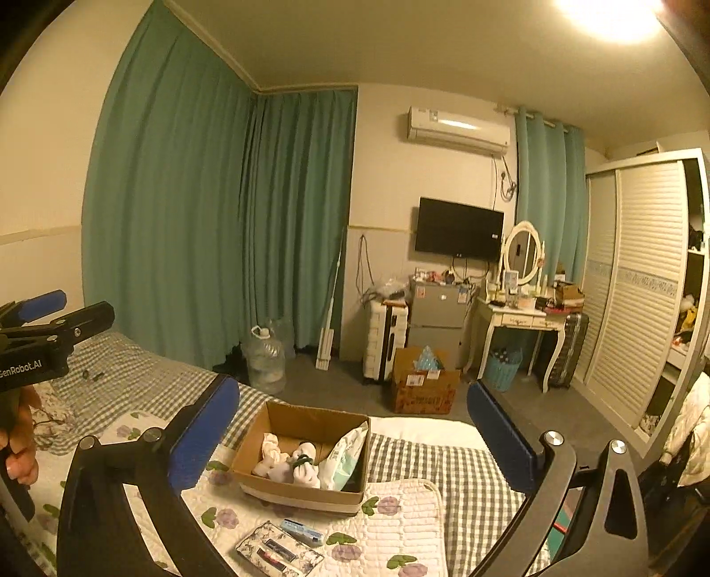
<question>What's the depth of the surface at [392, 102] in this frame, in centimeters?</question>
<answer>186cm.</answer>
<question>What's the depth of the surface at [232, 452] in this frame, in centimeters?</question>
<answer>46cm.</answer>
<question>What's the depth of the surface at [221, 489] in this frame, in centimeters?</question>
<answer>37cm.</answer>
